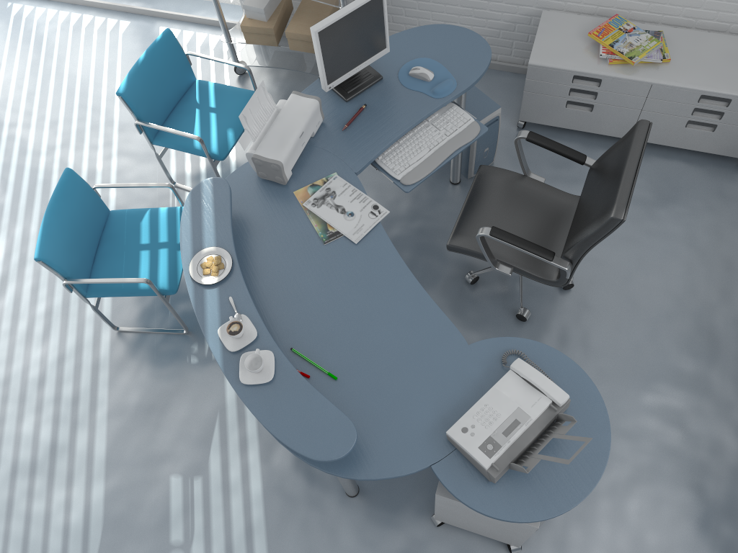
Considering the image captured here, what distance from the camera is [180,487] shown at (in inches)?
112

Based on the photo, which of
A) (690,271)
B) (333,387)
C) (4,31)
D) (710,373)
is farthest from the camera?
(4,31)

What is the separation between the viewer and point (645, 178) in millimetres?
3462

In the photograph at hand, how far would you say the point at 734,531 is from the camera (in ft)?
8.48

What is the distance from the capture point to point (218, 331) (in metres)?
2.20

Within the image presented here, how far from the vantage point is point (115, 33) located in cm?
442

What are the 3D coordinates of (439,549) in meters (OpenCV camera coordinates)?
(0.29, 1.13, 2.64)

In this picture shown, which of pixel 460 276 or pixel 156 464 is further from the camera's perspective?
pixel 460 276

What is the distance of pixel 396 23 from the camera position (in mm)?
3919

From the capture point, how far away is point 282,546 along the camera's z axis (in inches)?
106

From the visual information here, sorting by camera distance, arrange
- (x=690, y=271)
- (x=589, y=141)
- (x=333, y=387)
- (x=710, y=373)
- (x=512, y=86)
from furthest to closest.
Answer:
(x=512, y=86) → (x=589, y=141) → (x=690, y=271) → (x=710, y=373) → (x=333, y=387)

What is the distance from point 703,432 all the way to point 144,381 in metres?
2.58

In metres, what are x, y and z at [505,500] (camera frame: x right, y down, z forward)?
(0.43, 0.70, 2.00)

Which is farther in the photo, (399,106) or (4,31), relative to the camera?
(4,31)

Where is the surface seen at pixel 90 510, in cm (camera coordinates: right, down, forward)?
(-124, 104, 284)

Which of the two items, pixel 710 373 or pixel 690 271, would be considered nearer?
pixel 710 373

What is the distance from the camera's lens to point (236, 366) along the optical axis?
2.14 meters

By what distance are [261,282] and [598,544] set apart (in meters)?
1.73

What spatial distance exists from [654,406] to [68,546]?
2.64 metres

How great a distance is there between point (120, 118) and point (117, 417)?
6.43ft

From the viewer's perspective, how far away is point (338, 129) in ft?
9.22

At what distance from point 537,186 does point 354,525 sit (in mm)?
1718

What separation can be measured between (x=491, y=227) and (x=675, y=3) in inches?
63.5
